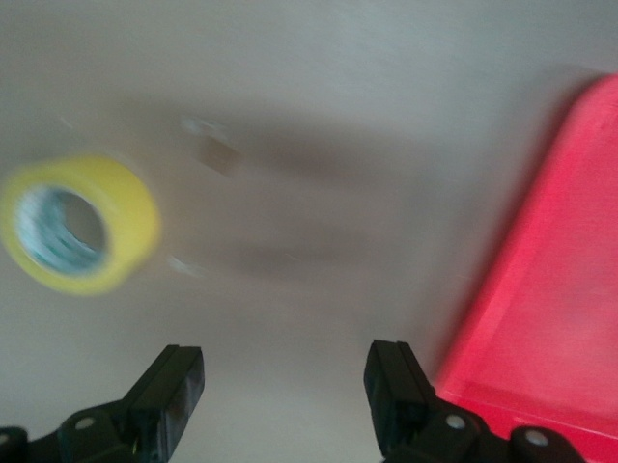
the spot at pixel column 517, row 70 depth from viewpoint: 10.4 inches.
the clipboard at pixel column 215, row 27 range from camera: Not in frame.
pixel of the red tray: column 550, row 309
